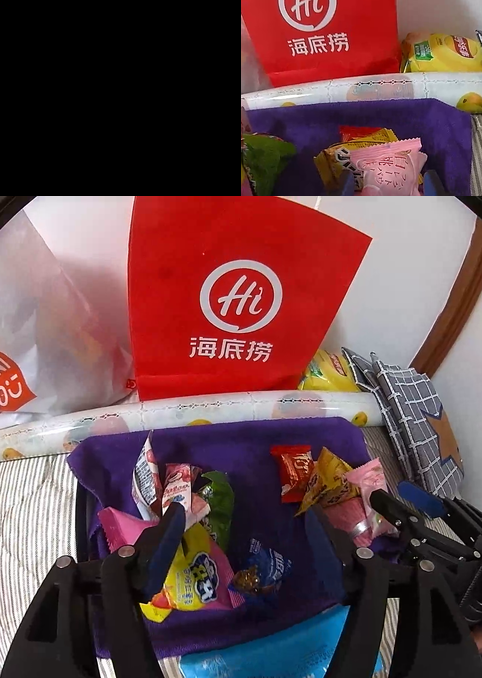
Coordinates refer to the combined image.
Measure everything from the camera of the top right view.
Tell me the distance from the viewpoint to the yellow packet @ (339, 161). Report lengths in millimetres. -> 148mm
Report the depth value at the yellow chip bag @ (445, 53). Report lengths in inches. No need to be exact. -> 12in
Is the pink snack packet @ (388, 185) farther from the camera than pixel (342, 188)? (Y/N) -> Y
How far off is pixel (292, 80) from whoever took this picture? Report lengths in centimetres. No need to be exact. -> 33cm
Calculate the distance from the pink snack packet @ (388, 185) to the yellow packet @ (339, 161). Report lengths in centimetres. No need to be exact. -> 4cm
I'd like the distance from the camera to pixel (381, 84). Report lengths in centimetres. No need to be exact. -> 25cm
